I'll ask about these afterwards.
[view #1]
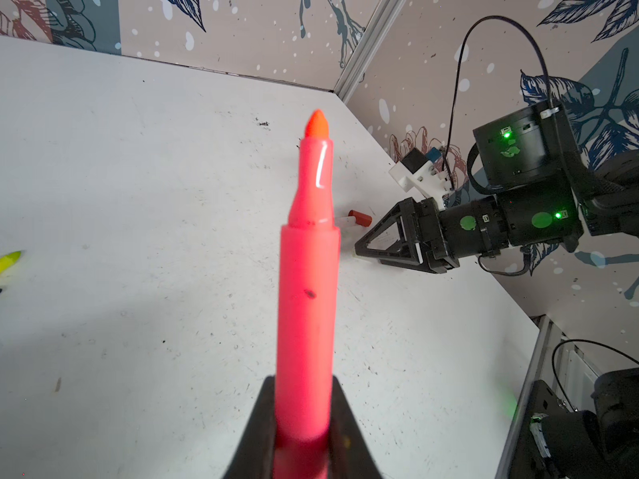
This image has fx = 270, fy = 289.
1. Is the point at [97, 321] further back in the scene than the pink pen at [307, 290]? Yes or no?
Yes.
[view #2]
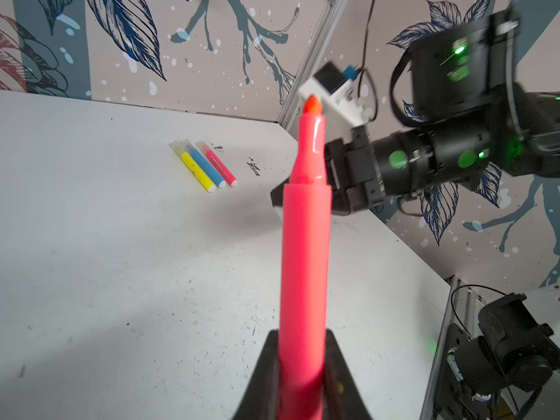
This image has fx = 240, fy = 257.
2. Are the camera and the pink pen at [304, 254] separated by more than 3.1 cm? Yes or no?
Yes.
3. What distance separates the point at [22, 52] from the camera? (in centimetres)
Depth: 41.7 cm.
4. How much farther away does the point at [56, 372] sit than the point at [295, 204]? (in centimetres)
13.6 cm farther.
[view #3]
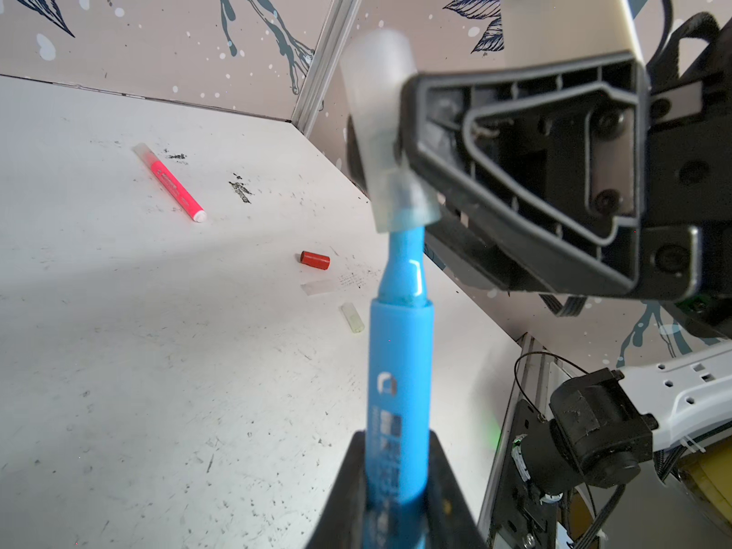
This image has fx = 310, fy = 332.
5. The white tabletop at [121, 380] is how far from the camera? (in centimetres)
Close to 24.8 cm.
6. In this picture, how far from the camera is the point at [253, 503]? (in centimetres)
23.4 cm from the camera.
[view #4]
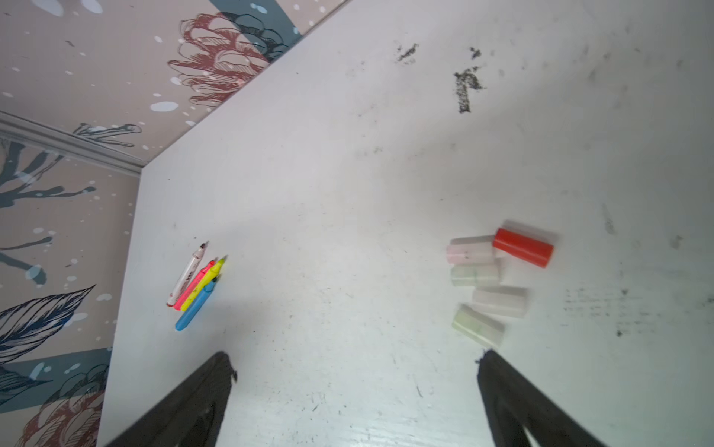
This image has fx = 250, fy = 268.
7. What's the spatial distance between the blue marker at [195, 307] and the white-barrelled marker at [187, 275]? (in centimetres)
roughly 6.5 cm
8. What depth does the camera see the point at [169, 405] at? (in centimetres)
6.8 cm from the camera.
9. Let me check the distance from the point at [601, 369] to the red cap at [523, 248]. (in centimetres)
8.4 cm or so.
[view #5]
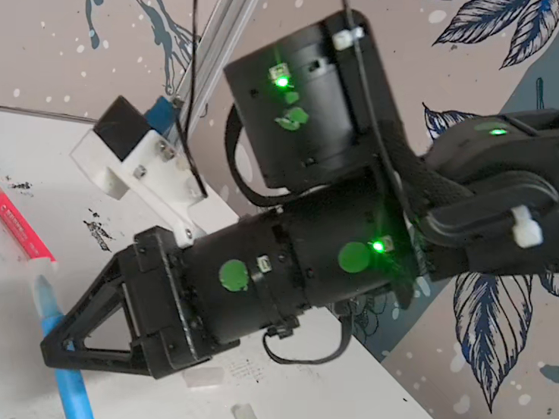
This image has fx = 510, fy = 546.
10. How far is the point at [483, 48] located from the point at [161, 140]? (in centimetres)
I'd say 51.1 cm.
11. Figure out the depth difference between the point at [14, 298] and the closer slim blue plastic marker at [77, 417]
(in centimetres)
The gap is 10.9 cm.
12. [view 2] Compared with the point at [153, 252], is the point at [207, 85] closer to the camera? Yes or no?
No.
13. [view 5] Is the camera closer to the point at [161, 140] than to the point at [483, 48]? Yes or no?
Yes.
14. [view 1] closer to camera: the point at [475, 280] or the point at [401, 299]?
The point at [401, 299] is nearer.
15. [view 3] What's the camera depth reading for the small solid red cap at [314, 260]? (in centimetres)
Looks like 43.5 cm.
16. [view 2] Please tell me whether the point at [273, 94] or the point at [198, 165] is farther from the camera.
The point at [273, 94] is the more distant one.
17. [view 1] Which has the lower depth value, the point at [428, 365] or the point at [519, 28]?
It's the point at [428, 365].
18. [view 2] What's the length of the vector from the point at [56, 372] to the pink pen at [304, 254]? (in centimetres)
Estimated: 25.2 cm.
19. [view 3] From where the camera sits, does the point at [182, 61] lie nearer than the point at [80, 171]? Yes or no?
No.
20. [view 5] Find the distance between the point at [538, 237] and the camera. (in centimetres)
Roughly 21.8 cm from the viewpoint.
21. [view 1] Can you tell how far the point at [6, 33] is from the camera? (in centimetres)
The depth is 32.8 cm.
